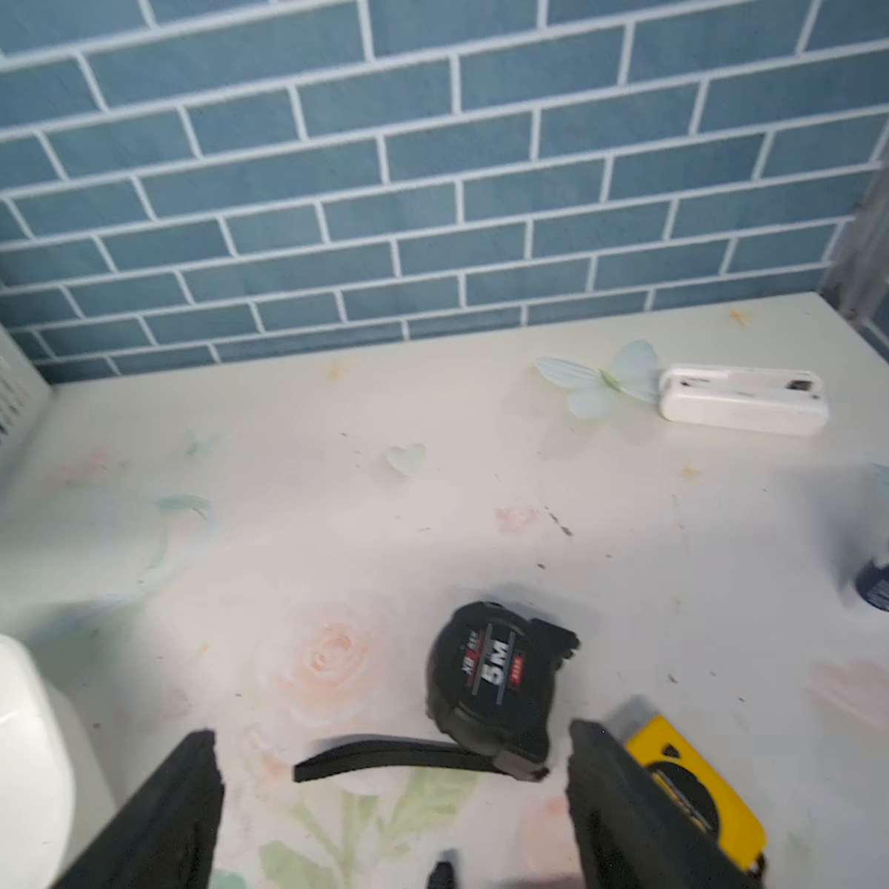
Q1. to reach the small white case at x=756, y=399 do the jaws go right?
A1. Yep.

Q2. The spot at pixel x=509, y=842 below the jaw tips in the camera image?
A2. Yep.

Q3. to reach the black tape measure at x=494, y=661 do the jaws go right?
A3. Yep.

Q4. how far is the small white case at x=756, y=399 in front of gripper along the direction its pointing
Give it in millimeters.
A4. 283 millimeters.

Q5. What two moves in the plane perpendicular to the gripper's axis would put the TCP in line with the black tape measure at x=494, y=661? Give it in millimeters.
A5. 57 millimeters to the right, 114 millimeters down.

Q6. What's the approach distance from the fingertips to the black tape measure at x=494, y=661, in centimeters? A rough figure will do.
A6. 13 centimeters.

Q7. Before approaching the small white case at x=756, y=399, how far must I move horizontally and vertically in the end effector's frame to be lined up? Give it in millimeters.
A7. 269 millimeters to the right, 37 millimeters down.

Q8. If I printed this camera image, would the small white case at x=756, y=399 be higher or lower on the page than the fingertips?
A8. Higher.

